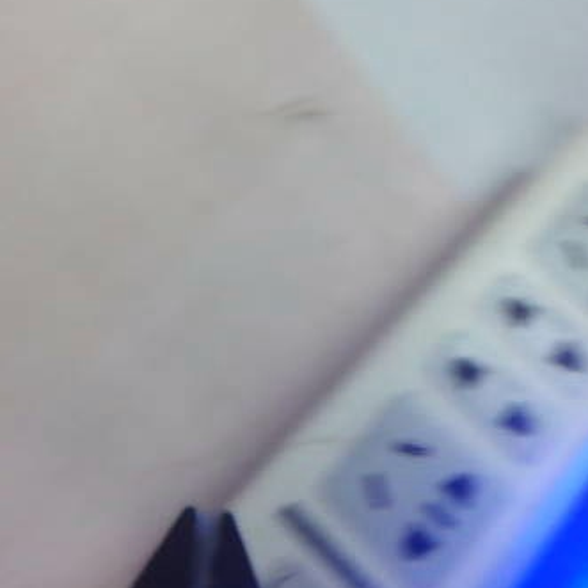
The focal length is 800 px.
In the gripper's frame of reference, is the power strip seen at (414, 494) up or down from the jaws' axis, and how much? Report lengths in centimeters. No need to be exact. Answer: 8 cm down
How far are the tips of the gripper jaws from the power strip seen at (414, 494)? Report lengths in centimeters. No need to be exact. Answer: 11 cm
